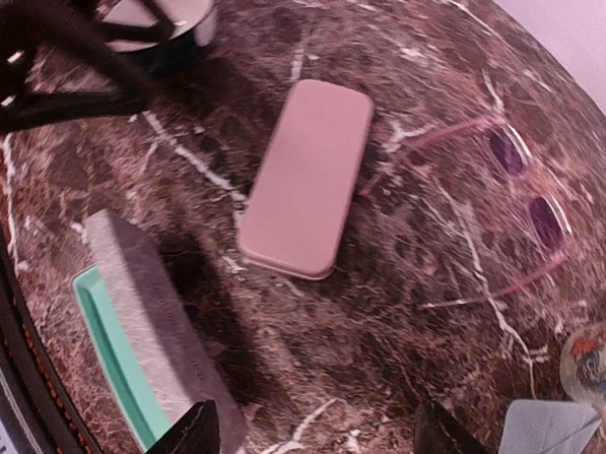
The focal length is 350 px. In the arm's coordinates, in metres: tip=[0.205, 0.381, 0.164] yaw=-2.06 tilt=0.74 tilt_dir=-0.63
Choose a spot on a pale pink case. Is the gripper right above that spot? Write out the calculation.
Pale pink case: at (300, 197)
Spot straight below the gripper: (291, 376)
Error right in the picture ≈ 0.004 m
Error up in the picture ≈ 0.124 m
Picture right, in the arm's axes = (cos(yaw), sin(yaw)) = (cos(-2.06), sin(-2.06)) = (-0.470, -0.883)
Picture up, in the arm's axes = (-sin(yaw), cos(yaw)) = (0.883, -0.470)
Move = error right × picture right + error up × picture up = 0.004 × (-0.470, -0.883) + 0.124 × (0.883, -0.470) = (0.108, -0.062) m
Target = tip + move = (0.205, 0.381) + (0.108, -0.062) = (0.313, 0.319) m
Length of the move = √(0.108² + (-0.062)²) = 0.125 m
Lined up (within 0.02 m)? 0.125 ≥ 0.02, so no
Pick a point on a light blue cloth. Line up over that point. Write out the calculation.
Light blue cloth: at (546, 434)
Spot straight below the gripper: (291, 376)
Error right in the picture ≈ 0.230 m
Error up in the picture ≈ -0.078 m
Picture right, in the arm's axes = (cos(yaw), sin(yaw)) = (cos(-2.06), sin(-2.06)) = (-0.470, -0.883)
Picture up, in the arm's axes = (-sin(yaw), cos(yaw)) = (0.883, -0.470)
Move = error right × picture right + error up × picture up = 0.230 × (-0.470, -0.883) + (-0.078) × (0.883, -0.470) = (-0.177, -0.166) m
Target = tip + move = (0.205, 0.381) + (-0.177, -0.166) = (0.028, 0.215) m
Length of the move = √((-0.177)² + (-0.166)²) = 0.243 m
Already lined up (within 0.02 m)? 0.243 ≥ 0.02, so no
